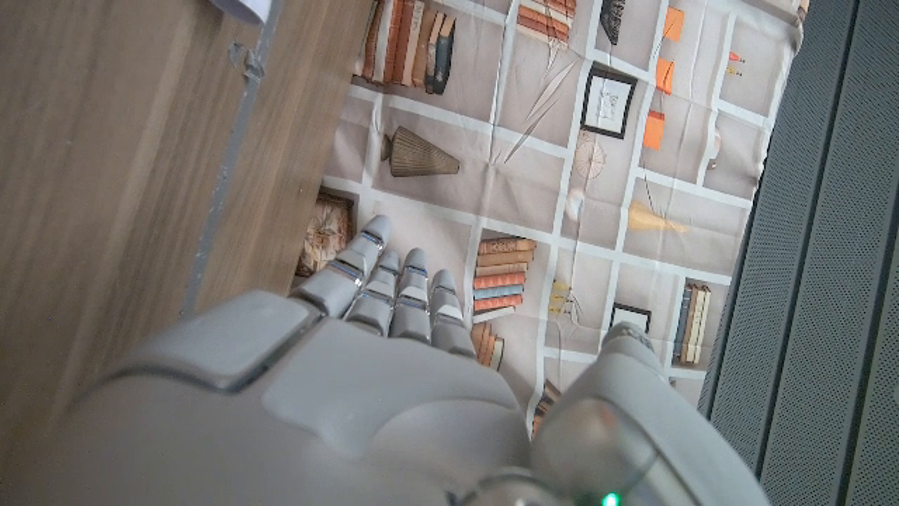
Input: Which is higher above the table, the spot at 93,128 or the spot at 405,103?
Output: It's the spot at 405,103.
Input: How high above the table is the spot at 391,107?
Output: It's 0.072 m up.
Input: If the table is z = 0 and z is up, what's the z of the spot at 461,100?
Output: It's 0.181 m up.
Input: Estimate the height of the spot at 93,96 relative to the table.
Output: It's 0.000 m up.
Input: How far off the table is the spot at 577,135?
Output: It's 0.403 m up.
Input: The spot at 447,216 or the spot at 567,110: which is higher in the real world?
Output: The spot at 567,110 is higher.
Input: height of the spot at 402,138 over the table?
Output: It's 0.102 m up.
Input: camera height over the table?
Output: The camera is at 0.148 m.
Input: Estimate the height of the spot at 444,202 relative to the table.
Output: Its height is 0.198 m.
